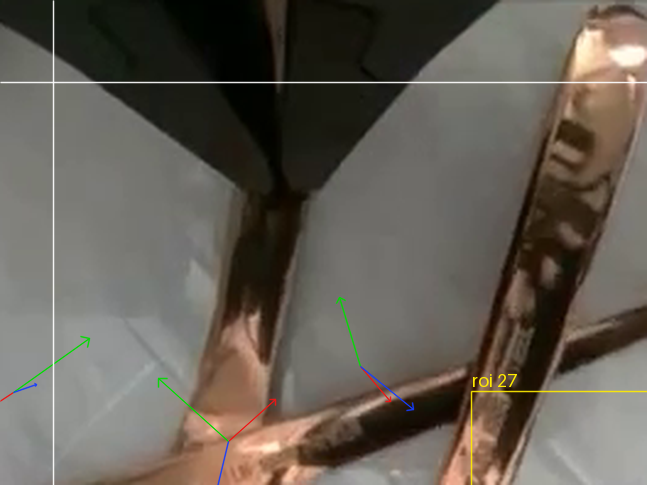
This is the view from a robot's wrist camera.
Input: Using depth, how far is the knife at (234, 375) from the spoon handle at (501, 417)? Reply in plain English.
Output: Around 3.9 cm.
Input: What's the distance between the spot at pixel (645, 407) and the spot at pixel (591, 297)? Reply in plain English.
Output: I get 1.8 cm.
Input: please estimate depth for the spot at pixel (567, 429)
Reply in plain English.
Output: It's 11.4 cm away.
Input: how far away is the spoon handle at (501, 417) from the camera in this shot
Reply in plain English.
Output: Maybe 10.8 cm.
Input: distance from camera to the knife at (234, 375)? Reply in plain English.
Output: That's 11.6 cm.
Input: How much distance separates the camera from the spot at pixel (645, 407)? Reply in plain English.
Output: Looks like 11.3 cm.
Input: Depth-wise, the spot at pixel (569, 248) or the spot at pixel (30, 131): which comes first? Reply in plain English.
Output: That's the spot at pixel (569, 248).
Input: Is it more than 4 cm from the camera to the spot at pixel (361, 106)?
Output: Yes
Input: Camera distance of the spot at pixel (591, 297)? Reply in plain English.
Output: Somewhere near 11.5 cm.
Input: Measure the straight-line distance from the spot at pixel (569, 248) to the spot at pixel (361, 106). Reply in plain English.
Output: Around 4.6 cm.
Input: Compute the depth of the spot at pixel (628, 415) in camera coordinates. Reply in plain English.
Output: 11.4 cm from the camera.
